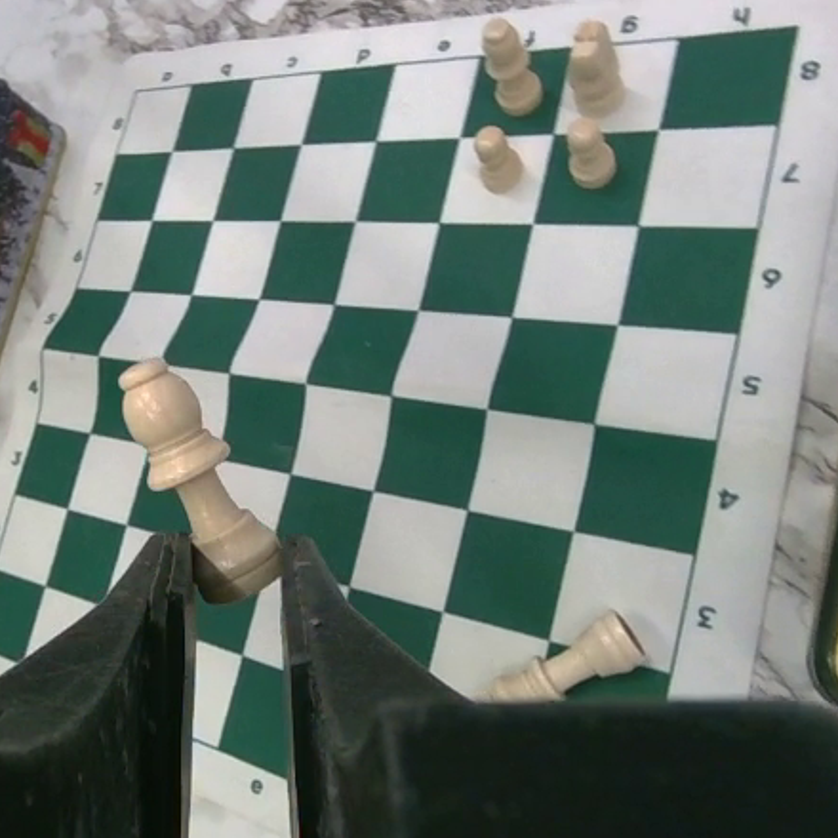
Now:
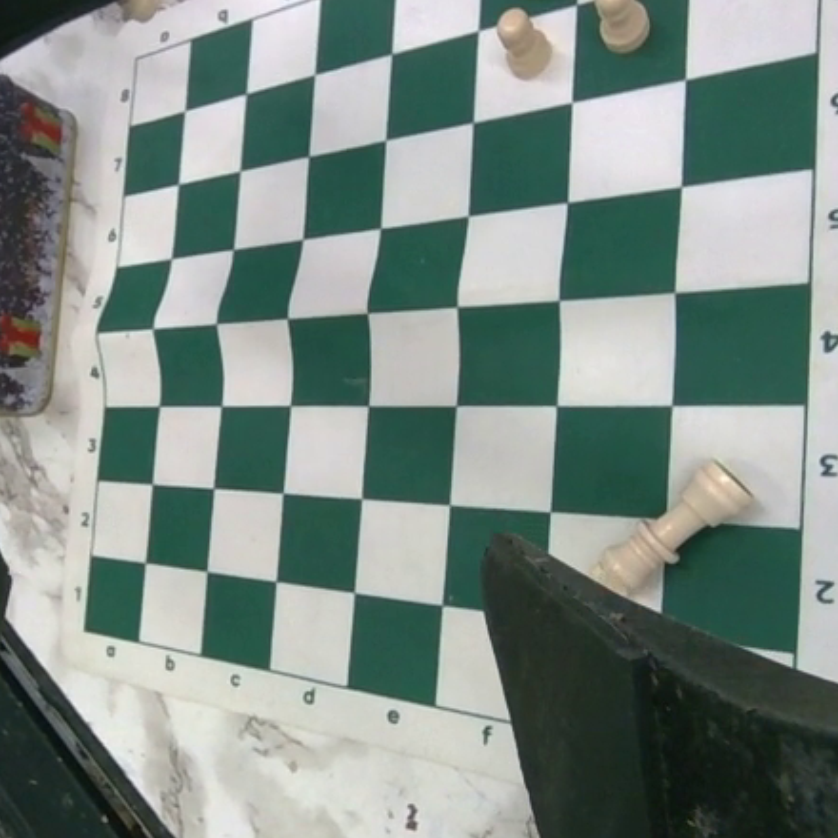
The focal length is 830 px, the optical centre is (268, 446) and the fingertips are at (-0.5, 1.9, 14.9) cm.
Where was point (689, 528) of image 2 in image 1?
[579, 675]
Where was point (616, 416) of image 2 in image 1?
[520, 531]
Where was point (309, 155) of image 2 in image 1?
[281, 219]
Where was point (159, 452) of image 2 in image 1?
[80, 478]
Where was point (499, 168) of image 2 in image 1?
[455, 271]
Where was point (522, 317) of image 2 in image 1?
[450, 417]
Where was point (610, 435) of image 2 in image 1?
[512, 548]
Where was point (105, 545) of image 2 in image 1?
[9, 561]
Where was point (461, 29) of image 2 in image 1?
[444, 133]
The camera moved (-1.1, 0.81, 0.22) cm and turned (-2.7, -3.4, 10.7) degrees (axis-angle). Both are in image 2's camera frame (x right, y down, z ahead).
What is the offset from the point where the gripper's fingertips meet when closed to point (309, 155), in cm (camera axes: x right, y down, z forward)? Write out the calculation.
Match in image 1: (281, 219)
Lens distortion: small
With the camera's turn undone = (281, 219) rotated by (2.7, 3.4, -10.7) degrees = (284, 173)
Disparity in x = 284 - 309 = -25 px
Pixels from centre = 284 - 268 = 16 px
Depth = (focal length × move right - pixels from centre × move ahead) / disparity = (830 × (-1.1) - 16 × 0.22) / (-25) = (-913 - 3.52) / (-25) = -916.52 / (-25) = 36.7 cm
Right of the camera = (x - centre x) × depth / focal length = (309 - 268) × 36.7 / 830 = 1.8 cm
Down from the camera = (y - centre y) × depth / focal length = (155 - 446) × 36.7 / 830 = -12.9 cm
Offset = (right, down, depth) - fingertips = (1.8, -12.9, 36.7) - (-0.5, 1.9, 14.9) = (2.3, -14.8, 21.8) cm
If I closed now, would that point be between the fingertips? no
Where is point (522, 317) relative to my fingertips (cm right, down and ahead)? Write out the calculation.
Match in image 1: (450, 417)
Lens distortion: small
With the camera's turn undone = (450, 417) rotated by (2.7, 3.4, -10.7) degrees = (490, 339)
Disparity in x = 490 - 522 = -32 px
Pixels from centre = 490 - 268 = 222 px
Depth = (focal length × move right - pixels from centre × move ahead) / disparity = (830 × (-1.1) - 222 × 0.22) / (-32) = (-913 - 48.84) / (-32) = -961.84 / (-32) = 30.1 cm
Right of the camera = (x - centre x) × depth / focal length = (522 - 268) × 30.1 / 830 = 9.2 cm
Down from the camera = (y - centre y) × depth / focal length = (317 - 446) × 30.1 / 830 = -4.7 cm
Offset = (right, down, depth) - fingertips = (9.2, -4.7, 30.1) - (-0.5, 1.9, 14.9) = (9.7, -6.6, 15.2) cm
If I closed now, would that point be between the fingertips? no
